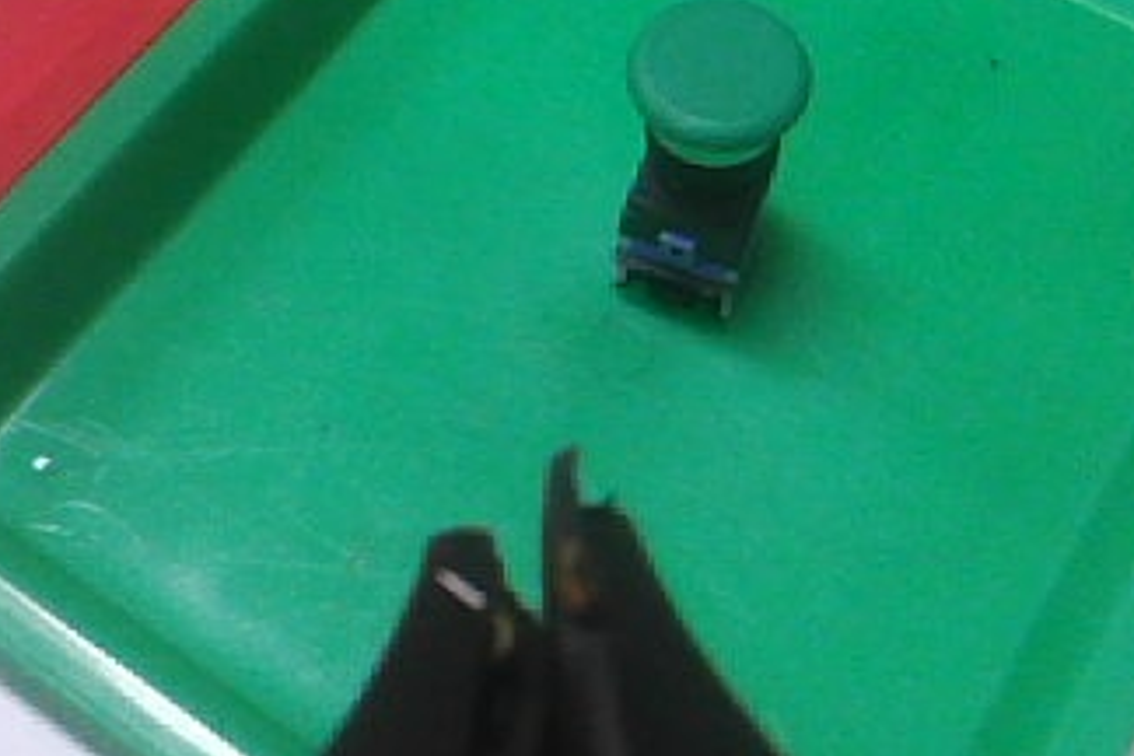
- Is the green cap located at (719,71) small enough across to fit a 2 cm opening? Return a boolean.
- False
